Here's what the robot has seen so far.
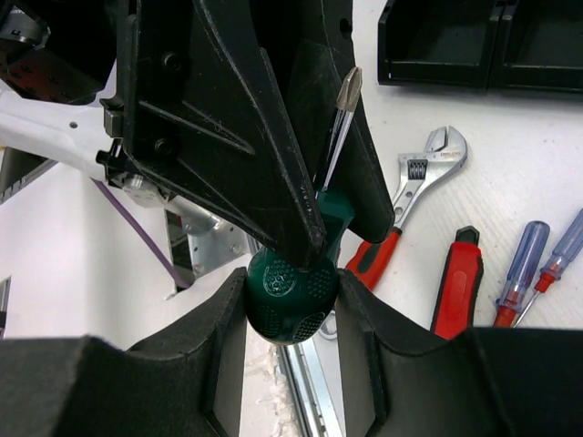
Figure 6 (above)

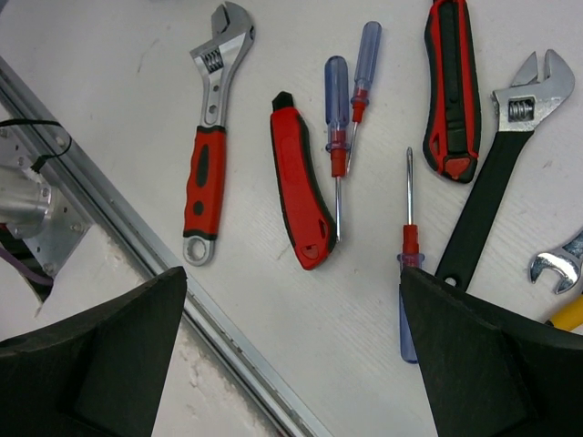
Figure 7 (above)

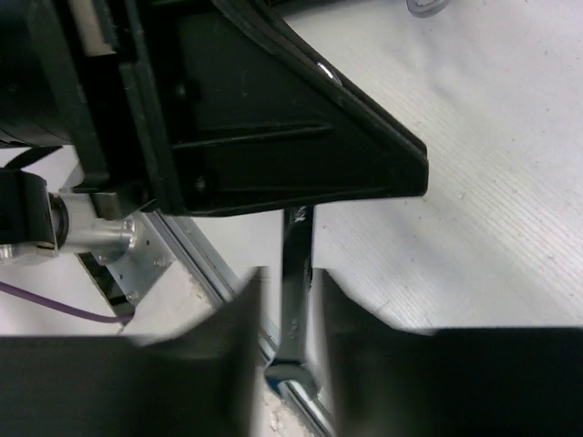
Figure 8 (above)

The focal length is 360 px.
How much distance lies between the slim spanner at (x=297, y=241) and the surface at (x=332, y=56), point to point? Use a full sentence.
The distance of the slim spanner at (x=297, y=241) from the surface at (x=332, y=56) is about 26.8 centimeters.
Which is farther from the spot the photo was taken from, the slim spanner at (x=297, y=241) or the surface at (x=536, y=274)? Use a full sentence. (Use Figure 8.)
Depth comparison of the slim spanner at (x=297, y=241) and the surface at (x=536, y=274): the farther is the surface at (x=536, y=274).
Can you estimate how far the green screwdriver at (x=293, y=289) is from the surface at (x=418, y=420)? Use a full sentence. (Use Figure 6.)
The Euclidean distance from the surface at (x=418, y=420) to the green screwdriver at (x=293, y=289) measures 7.2 centimeters.
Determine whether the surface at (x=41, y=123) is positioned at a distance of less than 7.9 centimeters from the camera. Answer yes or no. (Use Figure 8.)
no
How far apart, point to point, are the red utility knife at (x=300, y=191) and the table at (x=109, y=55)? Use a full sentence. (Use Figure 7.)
Taking depth into account, the red utility knife at (x=300, y=191) and the table at (x=109, y=55) are 29.5 centimeters apart.
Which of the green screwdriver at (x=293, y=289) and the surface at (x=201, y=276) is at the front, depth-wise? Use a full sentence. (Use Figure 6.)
Checking the green screwdriver at (x=293, y=289) against the surface at (x=201, y=276), the one with less depth is the green screwdriver at (x=293, y=289).
